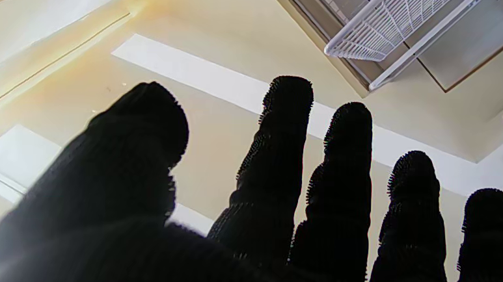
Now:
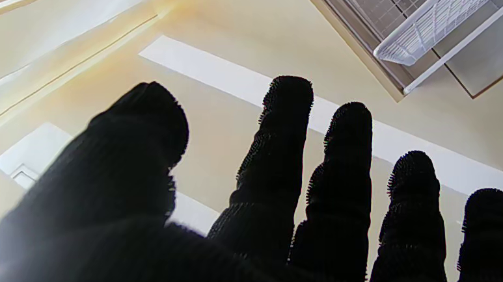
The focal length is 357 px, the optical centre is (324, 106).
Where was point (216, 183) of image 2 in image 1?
[193, 182]
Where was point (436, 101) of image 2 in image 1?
[409, 95]
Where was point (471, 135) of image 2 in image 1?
[445, 128]
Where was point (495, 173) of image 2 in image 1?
[468, 165]
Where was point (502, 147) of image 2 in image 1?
[474, 139]
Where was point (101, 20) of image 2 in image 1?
[72, 19]
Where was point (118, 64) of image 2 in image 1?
[90, 64]
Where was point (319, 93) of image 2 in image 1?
hidden
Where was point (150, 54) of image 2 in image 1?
[123, 53]
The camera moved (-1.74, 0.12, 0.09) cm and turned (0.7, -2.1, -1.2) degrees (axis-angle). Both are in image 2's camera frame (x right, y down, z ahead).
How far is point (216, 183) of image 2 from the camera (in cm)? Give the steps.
Match in image 1: (193, 182)
Lens distortion: small
Corrected for the turn = (193, 182) rotated by (-0.7, 2.1, 1.2) degrees = (206, 183)
Shift in x = 206 - 216 = -10 px
Pixels from centre = 206 - 324 = -118 px
Depth = (focal length * move right - pixels from centre * move ahead) / shift = (357 * (-1.74) - (-118) * 0.09) / (-10) = (-621.18 - (-10.62)) / (-10) = -610.56 / (-10) = 61.1 cm
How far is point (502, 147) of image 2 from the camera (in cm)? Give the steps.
Match in image 1: (474, 139)
Lens distortion: small
Corrected for the turn = (474, 139) rotated by (-0.7, 2.1, 1.2) degrees = (489, 147)
Shift in x = 489 - 502 = -13 px
Pixels from centre = 489 - 324 = 165 px
Depth = (focal length * move right - pixels from centre * move ahead) / shift = (357 * (-1.74) - 165 * 0.09) / (-13) = (-621.18 - 14.85) / (-13) = -636.03 / (-13) = 48.9 cm
